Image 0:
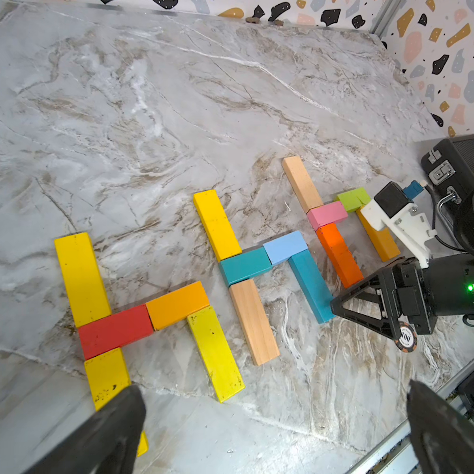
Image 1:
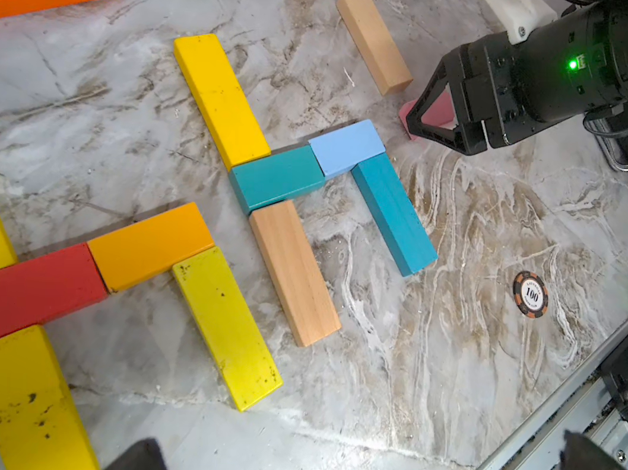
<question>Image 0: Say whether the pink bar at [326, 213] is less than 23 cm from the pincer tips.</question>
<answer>No.</answer>
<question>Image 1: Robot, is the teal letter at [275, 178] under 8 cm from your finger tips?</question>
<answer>No.</answer>
